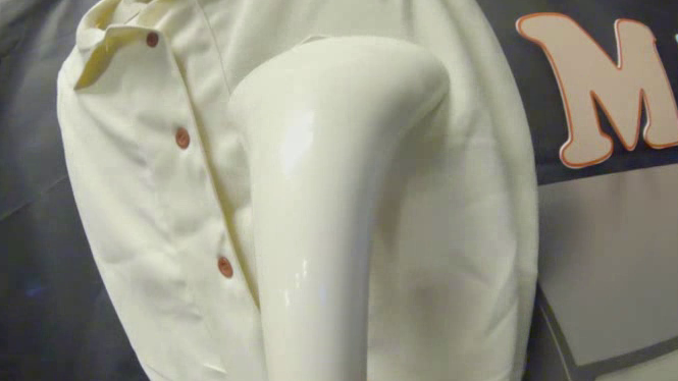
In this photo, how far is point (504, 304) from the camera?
0.507 ft

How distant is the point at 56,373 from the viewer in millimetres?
304

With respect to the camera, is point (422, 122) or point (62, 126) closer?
point (422, 122)

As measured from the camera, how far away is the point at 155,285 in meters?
0.234

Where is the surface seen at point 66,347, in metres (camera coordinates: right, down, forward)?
(-0.432, 0.249, 0.335)

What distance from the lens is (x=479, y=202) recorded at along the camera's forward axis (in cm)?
15.5

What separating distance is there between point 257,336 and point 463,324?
0.133m

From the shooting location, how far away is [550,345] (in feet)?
0.486

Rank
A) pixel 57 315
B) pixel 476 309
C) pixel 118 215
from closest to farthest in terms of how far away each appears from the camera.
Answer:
pixel 476 309
pixel 118 215
pixel 57 315

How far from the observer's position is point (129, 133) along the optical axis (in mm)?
222

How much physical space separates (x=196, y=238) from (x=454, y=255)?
16.5 cm

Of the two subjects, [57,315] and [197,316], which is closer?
[197,316]

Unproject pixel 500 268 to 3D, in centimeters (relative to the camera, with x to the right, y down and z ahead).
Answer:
(8.4, 4.2, 15.4)

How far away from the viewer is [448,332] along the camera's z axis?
163mm

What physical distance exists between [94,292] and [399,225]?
0.493m

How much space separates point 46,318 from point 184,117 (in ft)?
1.503

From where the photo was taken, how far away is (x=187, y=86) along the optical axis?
19.8 cm

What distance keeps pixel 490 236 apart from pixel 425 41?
0.392ft

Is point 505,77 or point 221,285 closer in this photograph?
point 505,77

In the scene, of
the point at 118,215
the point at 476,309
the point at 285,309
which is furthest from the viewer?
the point at 118,215

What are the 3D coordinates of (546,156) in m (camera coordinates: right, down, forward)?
(0.337, -0.084, 0.474)

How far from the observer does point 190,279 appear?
21.9 centimetres

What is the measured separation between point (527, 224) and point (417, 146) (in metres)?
0.084
